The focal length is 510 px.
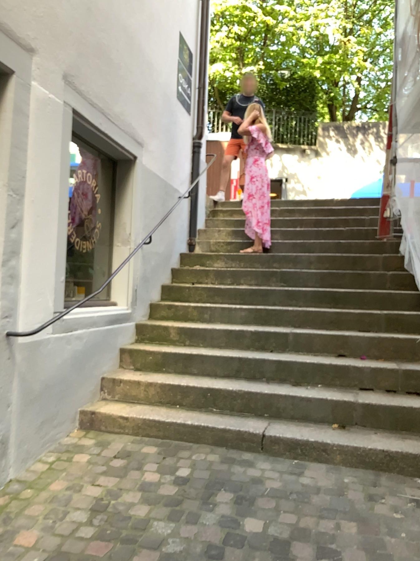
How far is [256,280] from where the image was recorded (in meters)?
4.89

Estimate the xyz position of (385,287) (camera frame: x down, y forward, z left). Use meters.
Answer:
(0.06, 4.49, -1.56)

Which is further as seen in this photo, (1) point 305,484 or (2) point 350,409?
(2) point 350,409

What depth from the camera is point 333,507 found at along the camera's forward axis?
2415 millimetres

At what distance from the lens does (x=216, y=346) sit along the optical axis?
3982 millimetres

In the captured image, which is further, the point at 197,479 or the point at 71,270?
the point at 71,270

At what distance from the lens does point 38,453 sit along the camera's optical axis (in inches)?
115

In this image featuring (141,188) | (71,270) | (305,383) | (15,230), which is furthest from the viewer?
(141,188)

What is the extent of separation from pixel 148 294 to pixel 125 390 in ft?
4.21

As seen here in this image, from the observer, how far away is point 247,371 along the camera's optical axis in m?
3.71

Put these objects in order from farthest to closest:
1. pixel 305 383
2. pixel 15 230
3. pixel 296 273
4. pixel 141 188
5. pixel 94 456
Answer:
1. pixel 296 273
2. pixel 141 188
3. pixel 305 383
4. pixel 94 456
5. pixel 15 230

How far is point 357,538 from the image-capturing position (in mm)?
2177

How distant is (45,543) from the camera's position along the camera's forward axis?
85.1 inches

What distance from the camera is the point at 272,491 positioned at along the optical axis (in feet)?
8.41

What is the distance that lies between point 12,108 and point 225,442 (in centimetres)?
223

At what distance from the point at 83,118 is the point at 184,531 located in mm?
2532

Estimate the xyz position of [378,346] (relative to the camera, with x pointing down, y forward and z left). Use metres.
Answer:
(0.49, 3.77, -1.25)

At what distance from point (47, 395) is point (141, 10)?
3226mm

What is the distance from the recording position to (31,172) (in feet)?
8.91

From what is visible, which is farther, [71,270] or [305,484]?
[71,270]

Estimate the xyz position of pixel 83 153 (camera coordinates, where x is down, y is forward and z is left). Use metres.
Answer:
(-0.98, 3.90, 0.98)

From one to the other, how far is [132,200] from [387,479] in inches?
115

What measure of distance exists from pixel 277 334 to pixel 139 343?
1.11 meters
